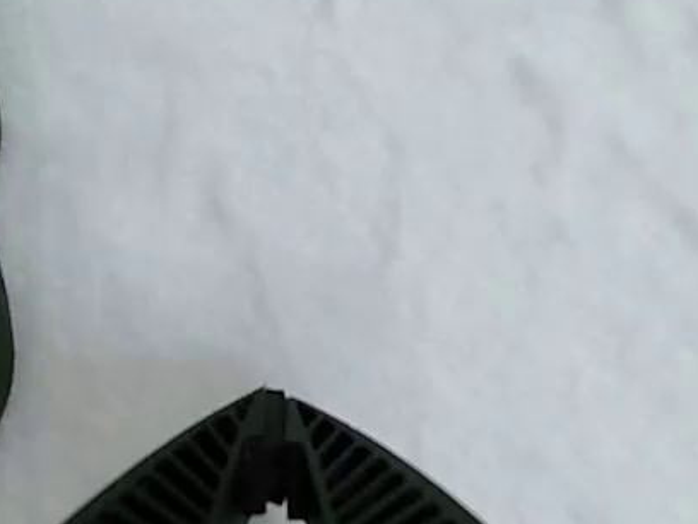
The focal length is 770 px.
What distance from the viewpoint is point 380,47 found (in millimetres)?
140

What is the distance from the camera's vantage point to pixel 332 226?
138 millimetres

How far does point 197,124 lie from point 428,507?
81mm

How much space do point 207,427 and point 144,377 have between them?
0.030 m

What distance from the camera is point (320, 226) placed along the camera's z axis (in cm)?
13.8

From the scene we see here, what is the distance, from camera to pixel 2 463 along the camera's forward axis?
14.0cm

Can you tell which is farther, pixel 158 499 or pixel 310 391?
pixel 310 391

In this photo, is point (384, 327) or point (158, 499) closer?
point (158, 499)

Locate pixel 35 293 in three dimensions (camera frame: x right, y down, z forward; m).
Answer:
(-0.058, 0.006, 0.142)

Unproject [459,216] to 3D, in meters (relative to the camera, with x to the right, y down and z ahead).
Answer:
(0.019, -0.008, 0.136)

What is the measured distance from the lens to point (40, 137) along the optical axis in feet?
0.472

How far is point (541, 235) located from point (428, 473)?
4.6cm

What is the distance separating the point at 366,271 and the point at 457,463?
0.121 feet

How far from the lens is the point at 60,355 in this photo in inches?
5.53

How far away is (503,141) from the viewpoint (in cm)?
13.7

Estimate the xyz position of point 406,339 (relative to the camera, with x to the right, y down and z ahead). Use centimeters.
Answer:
(1.0, 1.4, 13.6)

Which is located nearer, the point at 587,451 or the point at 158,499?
the point at 158,499

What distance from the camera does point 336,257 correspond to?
13.8cm

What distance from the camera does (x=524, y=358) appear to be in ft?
0.439

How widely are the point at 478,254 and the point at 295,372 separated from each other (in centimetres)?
3.8
